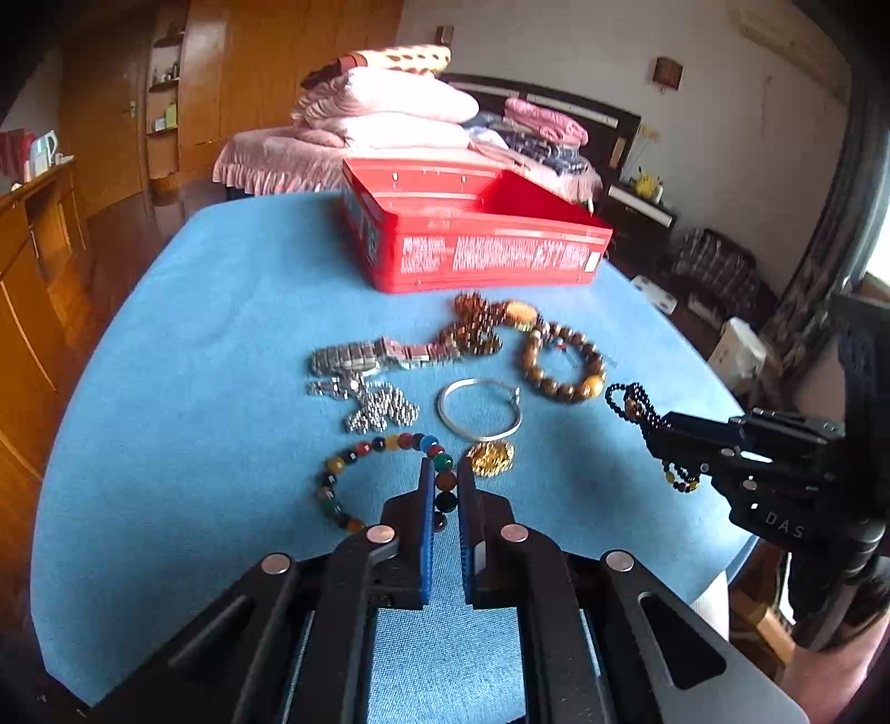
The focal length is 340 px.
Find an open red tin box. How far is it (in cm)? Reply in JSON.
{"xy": [490, 258], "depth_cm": 27.3}
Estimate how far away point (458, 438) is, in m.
0.18
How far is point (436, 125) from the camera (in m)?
1.10
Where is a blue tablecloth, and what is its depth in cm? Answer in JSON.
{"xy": [166, 390], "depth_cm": 16.1}
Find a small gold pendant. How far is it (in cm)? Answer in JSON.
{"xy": [490, 456], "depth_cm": 17.1}
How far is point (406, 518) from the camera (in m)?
0.08
